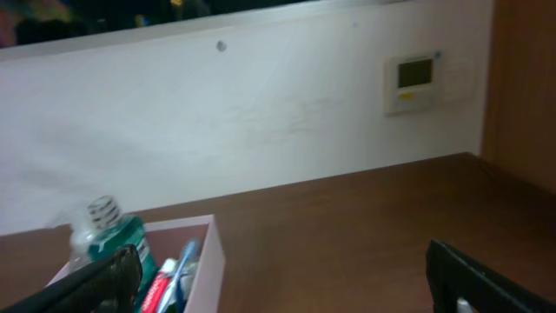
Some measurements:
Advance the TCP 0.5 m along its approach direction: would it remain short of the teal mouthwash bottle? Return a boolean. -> False
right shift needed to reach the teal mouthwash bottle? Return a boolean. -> False
